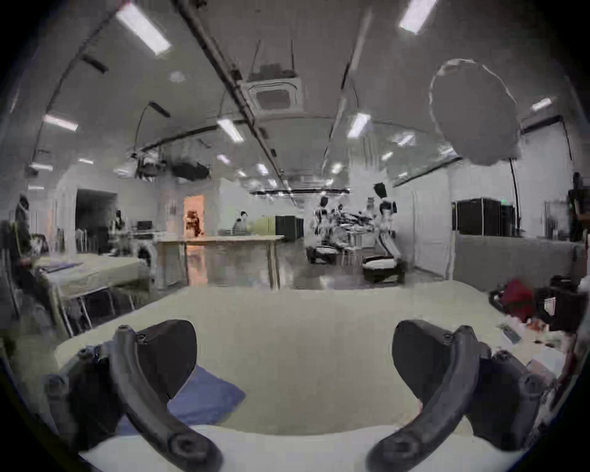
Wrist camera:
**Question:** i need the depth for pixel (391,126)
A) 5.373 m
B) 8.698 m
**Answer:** A) 5.373 m

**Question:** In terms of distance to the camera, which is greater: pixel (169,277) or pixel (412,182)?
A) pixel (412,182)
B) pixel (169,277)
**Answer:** A) pixel (412,182)

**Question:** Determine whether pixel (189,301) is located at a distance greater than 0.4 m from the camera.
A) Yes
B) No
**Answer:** A) Yes

